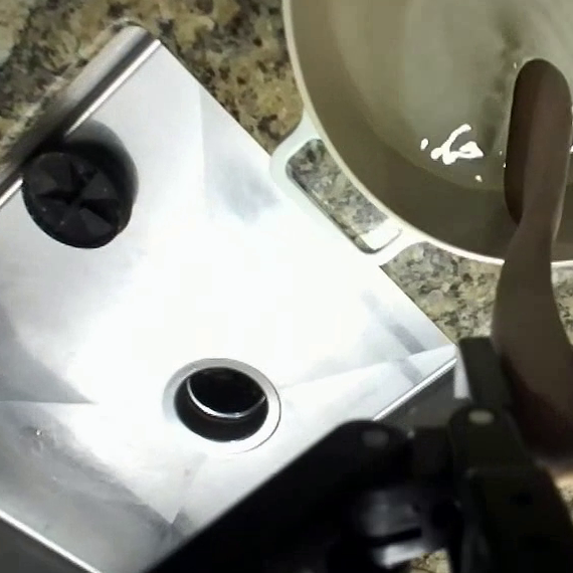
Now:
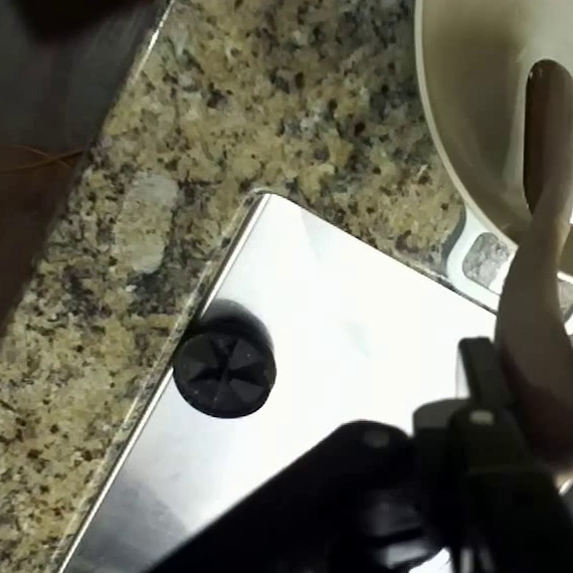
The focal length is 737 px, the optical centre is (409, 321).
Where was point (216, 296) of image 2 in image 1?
[90, 117]
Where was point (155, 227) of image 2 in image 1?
[8, 21]
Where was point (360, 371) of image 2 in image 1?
[220, 241]
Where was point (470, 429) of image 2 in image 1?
on the gripper
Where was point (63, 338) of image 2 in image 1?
out of view
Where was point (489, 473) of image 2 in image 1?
on the gripper
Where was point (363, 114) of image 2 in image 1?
out of view
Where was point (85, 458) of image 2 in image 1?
out of view
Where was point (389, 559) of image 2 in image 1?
on the gripper
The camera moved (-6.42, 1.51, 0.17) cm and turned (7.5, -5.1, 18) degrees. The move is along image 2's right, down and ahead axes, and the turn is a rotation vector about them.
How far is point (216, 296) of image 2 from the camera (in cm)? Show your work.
Same point in image 1: (90, 117)
Lens distortion: small
Without the rotation = (90, 117) rotated by (-7.5, 5.1, -18) degrees = (140, 313)
Parallax in x = 140 - 216 = -76 px
Pixels from centre = 140 - 409 = -269 px
Depth = (focal length × move right - pixels from centre × move ahead) / parallax = (737 × (-6.42) - (-269) × 0.17) / (-76) = (-4731.54 - (-45.73)) / (-76) = -4685.81 / (-76) = 61.7 cm
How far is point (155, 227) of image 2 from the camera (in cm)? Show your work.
Same point in image 1: (8, 21)
Lens distortion: small
Without the rotation = (8, 21) rotated by (-7.5, 5.1, -18) degrees = (47, 254)
Parallax in x = 47 - 155 = -108 px
Pixels from centre = 47 - 409 = -362 px
Depth = (focal length × move right - pixels from centre × move ahead) / parallax = (737 × (-6.42) - (-362) × 0.17) / (-108) = (-4731.54 - (-61.54)) / (-108) = -4670 / (-108) = 43.2 cm
